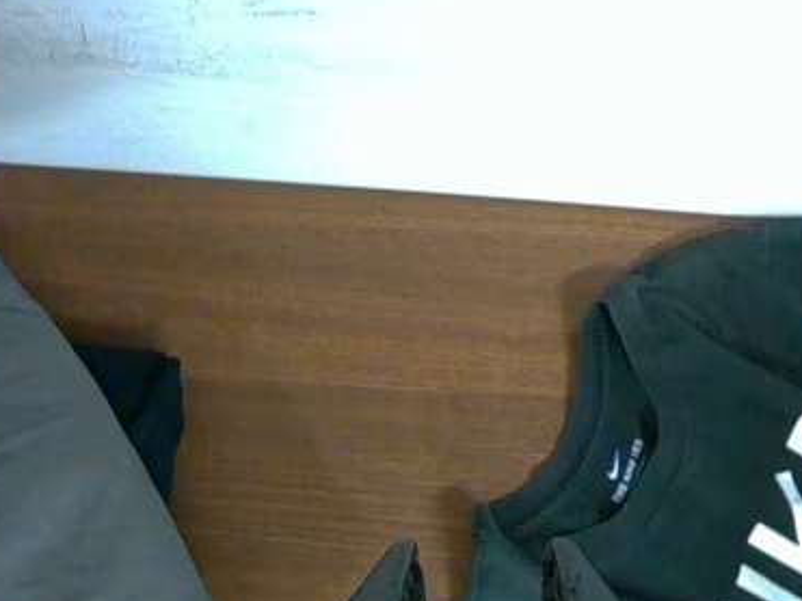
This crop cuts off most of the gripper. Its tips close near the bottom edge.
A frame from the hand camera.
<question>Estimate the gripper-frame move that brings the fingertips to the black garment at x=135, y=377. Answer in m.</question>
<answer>Left by 0.21 metres, down by 0.13 metres, forward by 0.28 metres.</answer>
